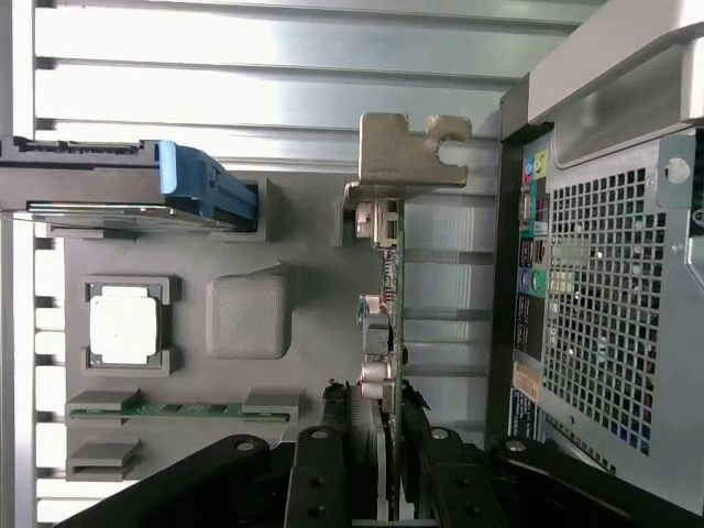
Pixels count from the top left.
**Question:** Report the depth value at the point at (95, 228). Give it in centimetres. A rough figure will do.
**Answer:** Approximately 25 centimetres.

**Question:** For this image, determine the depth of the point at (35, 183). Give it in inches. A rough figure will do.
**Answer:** Approximately 5 inches.

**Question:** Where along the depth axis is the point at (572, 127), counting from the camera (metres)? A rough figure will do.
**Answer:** Approximately 0.23 metres.

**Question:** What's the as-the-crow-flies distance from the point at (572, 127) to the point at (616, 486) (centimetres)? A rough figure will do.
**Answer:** Approximately 20 centimetres.

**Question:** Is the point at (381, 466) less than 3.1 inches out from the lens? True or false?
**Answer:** False.

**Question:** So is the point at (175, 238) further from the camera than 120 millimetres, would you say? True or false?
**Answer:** True.

